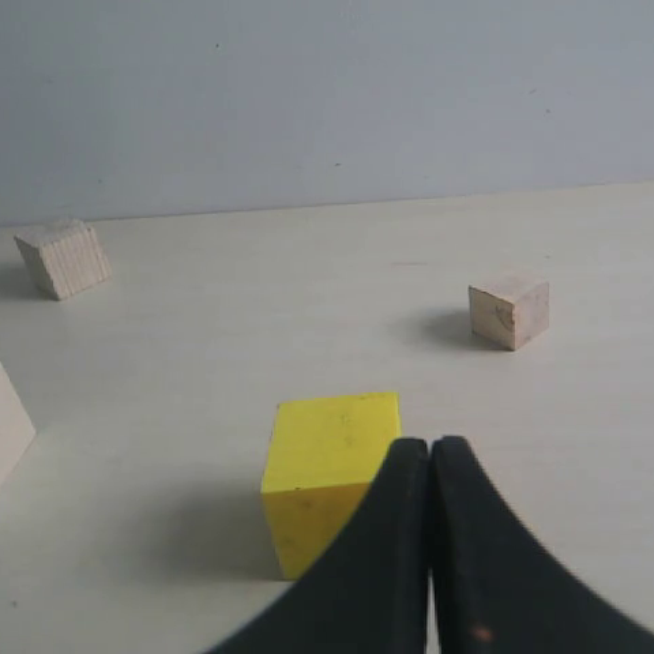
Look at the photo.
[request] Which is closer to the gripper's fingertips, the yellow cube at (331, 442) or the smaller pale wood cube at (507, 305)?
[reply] The yellow cube is the nearer one.
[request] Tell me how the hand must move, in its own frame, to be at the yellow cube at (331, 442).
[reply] The TCP reaches the yellow cube at (331, 442) after a tool-frame translation of 1.6 inches to the left, 3.8 inches down and 6.6 inches forward.
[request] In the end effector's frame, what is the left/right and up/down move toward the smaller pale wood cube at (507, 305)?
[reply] Go 2.3 inches to the right and 3.2 inches down.
